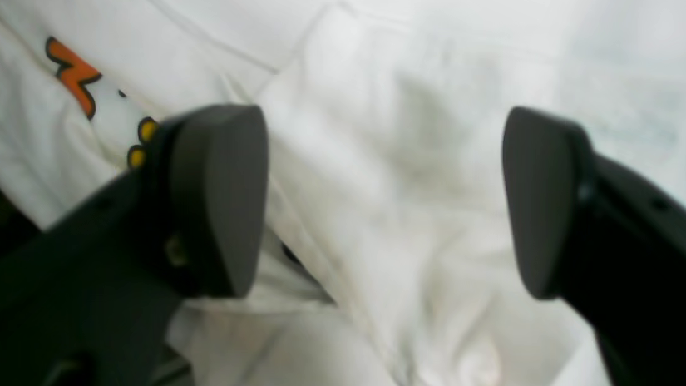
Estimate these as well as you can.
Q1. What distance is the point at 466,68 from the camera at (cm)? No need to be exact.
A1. That's 23 cm.

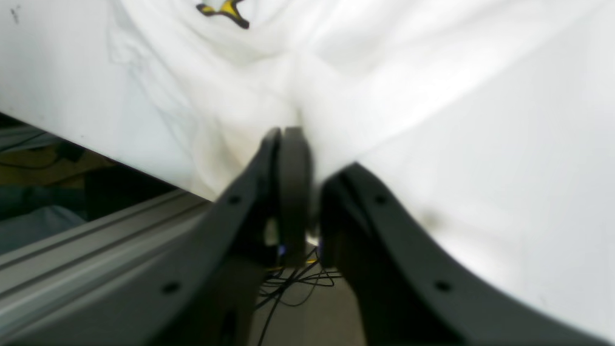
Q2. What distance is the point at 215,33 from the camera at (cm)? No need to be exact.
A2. That's 17 cm.

